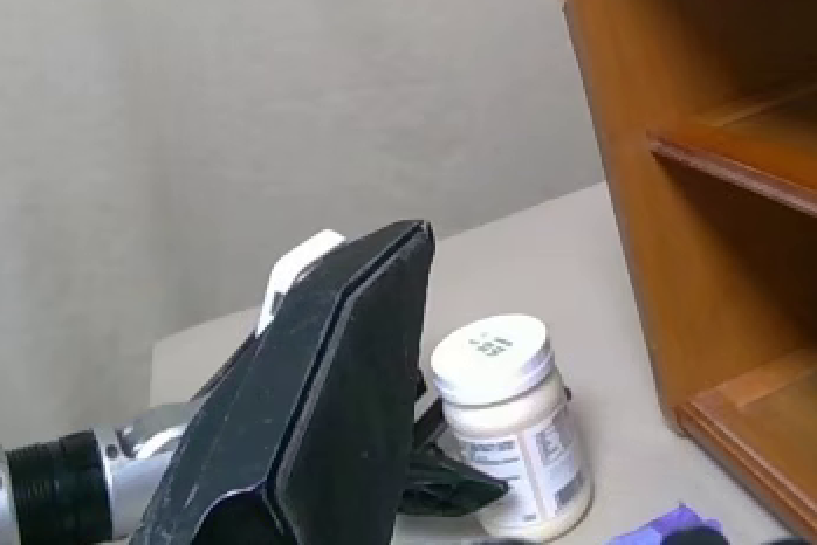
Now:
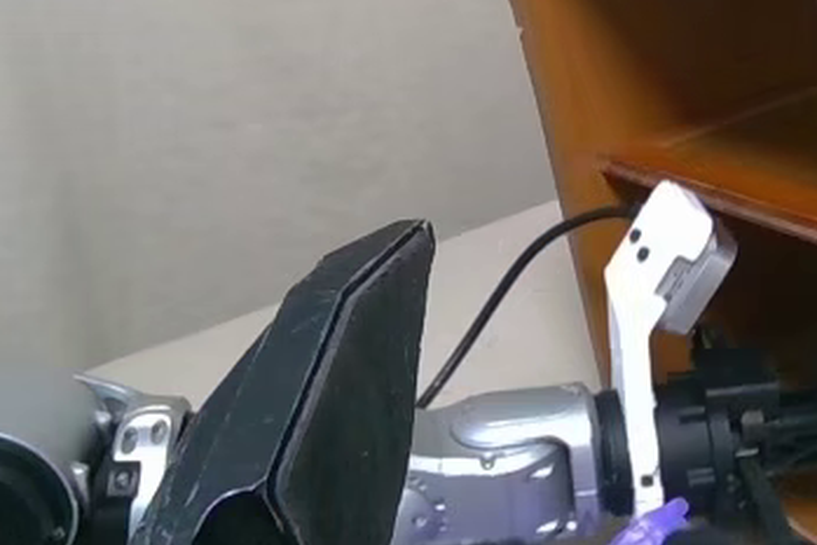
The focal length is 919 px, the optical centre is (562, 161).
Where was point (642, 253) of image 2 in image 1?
moved
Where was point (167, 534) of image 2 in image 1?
on the gripper
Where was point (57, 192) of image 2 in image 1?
[149, 161]
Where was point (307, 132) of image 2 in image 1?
[388, 101]
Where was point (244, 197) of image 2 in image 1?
[327, 166]
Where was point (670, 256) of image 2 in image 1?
moved
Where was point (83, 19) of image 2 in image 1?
out of view
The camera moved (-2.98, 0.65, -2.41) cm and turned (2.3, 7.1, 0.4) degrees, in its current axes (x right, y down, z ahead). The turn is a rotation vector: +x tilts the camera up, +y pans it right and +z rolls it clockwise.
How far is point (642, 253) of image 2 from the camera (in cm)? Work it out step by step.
In image 1: it moved, so can't triangulate
Depth by eye: about 35.3 cm
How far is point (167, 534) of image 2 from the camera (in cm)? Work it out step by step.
In image 1: it moves with the camera, so can't triangulate
Depth by eye: about 6.5 cm
